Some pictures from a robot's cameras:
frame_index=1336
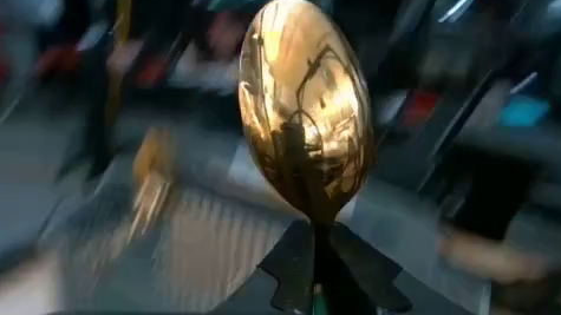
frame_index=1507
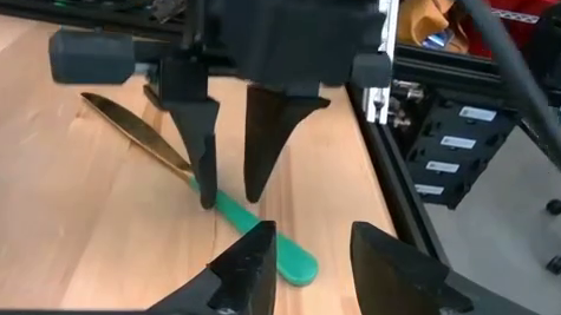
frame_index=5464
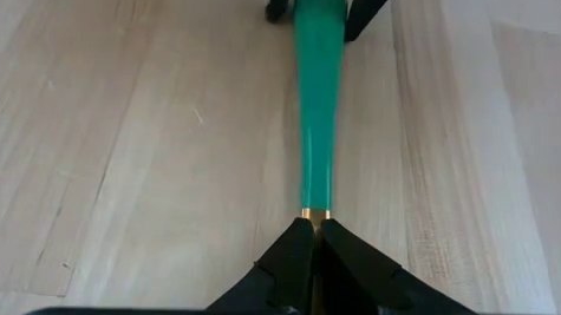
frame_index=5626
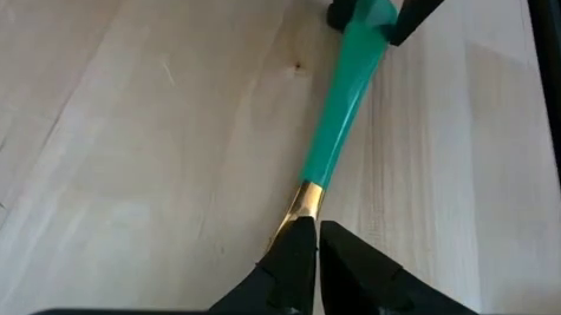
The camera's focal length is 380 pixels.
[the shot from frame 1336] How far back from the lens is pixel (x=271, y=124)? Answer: About 3.9 in.
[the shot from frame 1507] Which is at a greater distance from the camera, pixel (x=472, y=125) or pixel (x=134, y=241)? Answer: Pixel (x=472, y=125).
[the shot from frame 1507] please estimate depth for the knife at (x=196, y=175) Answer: About 8.8 in.
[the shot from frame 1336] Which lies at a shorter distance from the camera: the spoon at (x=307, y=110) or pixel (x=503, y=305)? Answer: The spoon at (x=307, y=110).
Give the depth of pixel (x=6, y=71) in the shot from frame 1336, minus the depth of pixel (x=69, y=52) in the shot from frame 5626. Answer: 141.6 in.
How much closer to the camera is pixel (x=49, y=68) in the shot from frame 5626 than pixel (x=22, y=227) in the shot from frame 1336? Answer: 76.0 in.
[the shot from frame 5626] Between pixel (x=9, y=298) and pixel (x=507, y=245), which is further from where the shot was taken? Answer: Pixel (x=507, y=245).
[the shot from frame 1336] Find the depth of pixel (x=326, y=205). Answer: About 4.0 in.
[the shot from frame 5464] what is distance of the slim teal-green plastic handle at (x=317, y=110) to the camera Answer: About 4.4 in.
